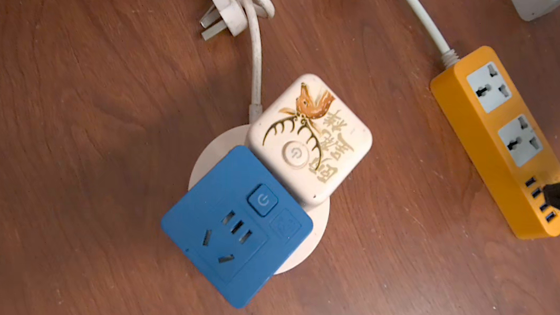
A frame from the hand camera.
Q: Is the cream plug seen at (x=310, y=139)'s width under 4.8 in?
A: Yes.
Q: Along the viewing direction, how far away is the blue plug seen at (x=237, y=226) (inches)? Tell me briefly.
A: Roughly 7.3 in from the viewpoint.
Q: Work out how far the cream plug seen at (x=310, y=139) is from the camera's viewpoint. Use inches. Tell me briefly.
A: Estimated at 7.7 in.
